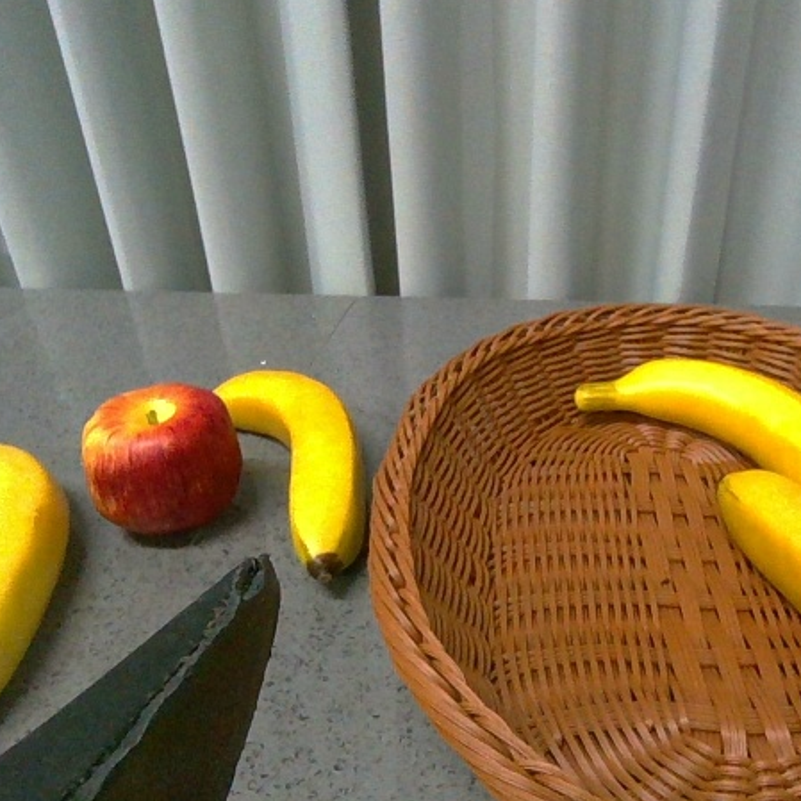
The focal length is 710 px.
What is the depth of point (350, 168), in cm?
58.6
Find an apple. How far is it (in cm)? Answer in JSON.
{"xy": [161, 457], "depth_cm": 32.4}
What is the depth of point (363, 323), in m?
0.582
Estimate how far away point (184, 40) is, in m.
0.542
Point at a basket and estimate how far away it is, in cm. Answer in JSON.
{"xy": [582, 634], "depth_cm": 28.3}
